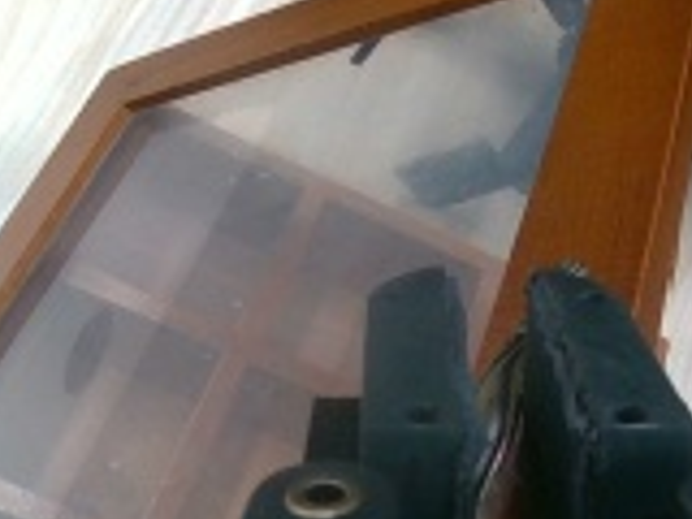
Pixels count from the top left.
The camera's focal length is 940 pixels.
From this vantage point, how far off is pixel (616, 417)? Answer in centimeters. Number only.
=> 7.8
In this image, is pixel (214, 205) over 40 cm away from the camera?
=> no
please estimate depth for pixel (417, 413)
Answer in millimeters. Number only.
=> 81
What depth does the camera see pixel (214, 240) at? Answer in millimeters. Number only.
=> 233
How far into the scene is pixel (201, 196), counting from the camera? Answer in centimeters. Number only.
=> 24.7
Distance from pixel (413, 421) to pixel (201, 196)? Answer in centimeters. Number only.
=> 17.5
